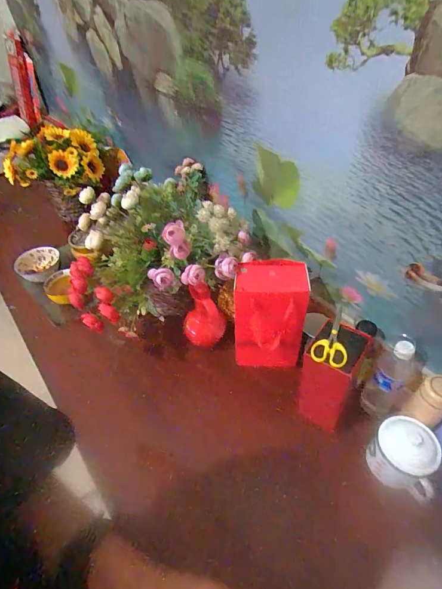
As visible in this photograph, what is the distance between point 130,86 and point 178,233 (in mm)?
554

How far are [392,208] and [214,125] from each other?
44.6 cm

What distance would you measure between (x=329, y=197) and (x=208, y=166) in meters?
0.41

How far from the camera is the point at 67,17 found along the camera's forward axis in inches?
39.29

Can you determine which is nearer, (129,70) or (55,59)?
(129,70)

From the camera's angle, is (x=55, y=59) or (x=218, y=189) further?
(x=55, y=59)

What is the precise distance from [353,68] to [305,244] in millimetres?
341

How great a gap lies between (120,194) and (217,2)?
51.0 cm

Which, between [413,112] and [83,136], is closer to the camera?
[413,112]

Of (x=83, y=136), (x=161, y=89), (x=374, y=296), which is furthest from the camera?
(x=83, y=136)

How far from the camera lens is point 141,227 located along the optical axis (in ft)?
2.81

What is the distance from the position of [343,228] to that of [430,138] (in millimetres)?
203

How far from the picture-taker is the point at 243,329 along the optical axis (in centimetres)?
73.8

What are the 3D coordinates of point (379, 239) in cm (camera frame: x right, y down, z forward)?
(26.3, -9.2, 55.9)

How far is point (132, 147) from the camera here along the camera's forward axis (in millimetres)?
1129

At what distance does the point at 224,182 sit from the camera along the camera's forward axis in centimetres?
87.5

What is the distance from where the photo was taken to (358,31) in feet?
1.42

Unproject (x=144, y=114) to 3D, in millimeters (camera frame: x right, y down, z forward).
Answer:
(-218, -511, 962)

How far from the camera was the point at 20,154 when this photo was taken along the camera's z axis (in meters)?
1.14

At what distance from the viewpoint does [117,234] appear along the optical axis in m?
0.86

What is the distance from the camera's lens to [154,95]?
0.88m

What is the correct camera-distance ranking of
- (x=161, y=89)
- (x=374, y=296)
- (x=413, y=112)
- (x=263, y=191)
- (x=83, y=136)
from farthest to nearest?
(x=83, y=136) > (x=161, y=89) > (x=263, y=191) > (x=374, y=296) > (x=413, y=112)

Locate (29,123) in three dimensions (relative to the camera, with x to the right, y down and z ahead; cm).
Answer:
(-92.8, -82.8, 164.2)
